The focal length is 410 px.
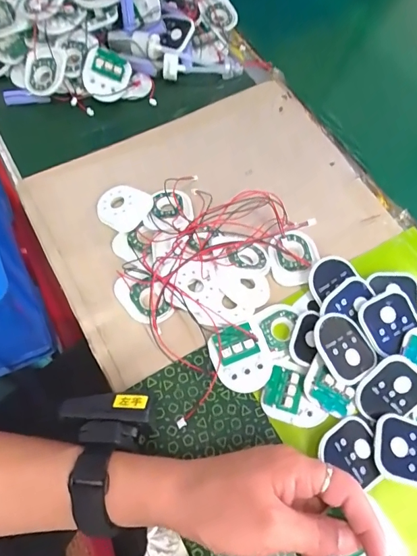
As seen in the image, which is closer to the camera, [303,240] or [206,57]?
[303,240]

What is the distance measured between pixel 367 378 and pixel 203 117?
328 millimetres

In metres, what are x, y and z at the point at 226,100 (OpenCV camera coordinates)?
(0.021, -0.210, 0.480)

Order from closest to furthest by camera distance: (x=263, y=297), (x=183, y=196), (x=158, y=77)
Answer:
(x=263, y=297), (x=183, y=196), (x=158, y=77)

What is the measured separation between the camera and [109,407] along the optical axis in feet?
1.00

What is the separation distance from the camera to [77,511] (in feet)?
0.89

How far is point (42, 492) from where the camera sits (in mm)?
276

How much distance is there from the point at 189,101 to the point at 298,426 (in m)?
0.38

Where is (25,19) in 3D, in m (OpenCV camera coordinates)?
(-0.224, -0.317, 0.499)

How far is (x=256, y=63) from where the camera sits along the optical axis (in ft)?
1.64

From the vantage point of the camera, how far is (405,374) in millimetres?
328

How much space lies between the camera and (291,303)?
385 mm

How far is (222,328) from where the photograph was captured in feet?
1.19

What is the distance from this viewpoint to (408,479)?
1.025 ft

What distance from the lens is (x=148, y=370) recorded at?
1.157ft

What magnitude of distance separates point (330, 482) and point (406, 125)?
0.82 m

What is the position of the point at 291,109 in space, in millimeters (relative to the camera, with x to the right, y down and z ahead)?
(99, -201, 485)

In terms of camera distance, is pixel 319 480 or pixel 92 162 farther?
pixel 92 162

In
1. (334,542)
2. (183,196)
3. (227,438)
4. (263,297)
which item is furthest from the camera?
(183,196)

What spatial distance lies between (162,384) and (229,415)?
0.204ft

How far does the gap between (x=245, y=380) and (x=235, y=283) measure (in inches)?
3.48

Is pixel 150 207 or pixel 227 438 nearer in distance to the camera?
pixel 227 438

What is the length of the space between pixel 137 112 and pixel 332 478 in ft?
1.38
